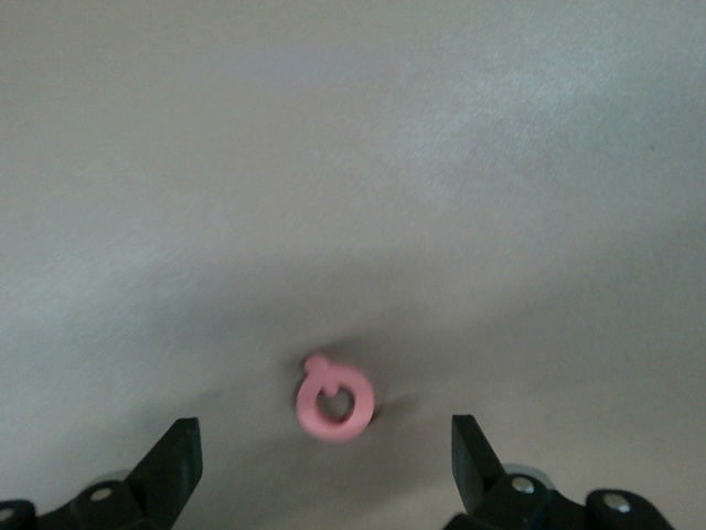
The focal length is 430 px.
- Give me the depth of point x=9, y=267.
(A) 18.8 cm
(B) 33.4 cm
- A
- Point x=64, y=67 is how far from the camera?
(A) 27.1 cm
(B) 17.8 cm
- B
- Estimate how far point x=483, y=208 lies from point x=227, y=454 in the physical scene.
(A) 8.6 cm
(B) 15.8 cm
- B
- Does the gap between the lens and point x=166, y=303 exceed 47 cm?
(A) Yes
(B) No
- B
